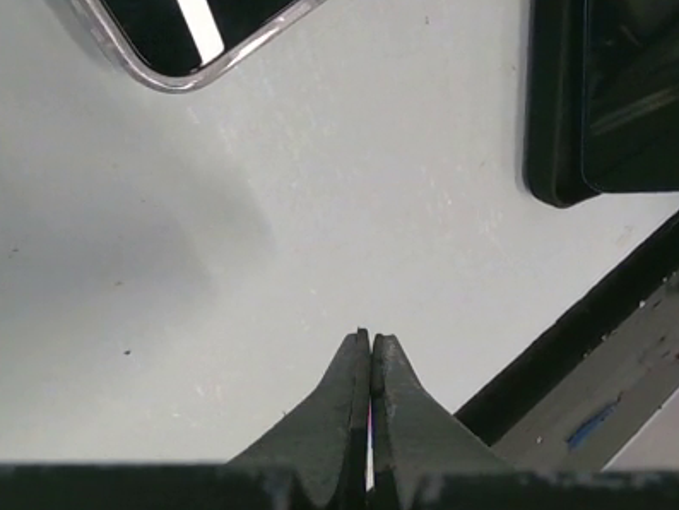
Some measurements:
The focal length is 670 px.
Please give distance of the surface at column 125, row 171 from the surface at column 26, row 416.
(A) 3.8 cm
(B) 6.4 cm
B

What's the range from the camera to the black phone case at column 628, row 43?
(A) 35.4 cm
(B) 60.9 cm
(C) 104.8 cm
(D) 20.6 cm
D

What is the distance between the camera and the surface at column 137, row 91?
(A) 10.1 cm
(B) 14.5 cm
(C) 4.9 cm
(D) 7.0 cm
B

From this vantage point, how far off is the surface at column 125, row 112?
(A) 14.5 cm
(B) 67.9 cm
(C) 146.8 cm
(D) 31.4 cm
A

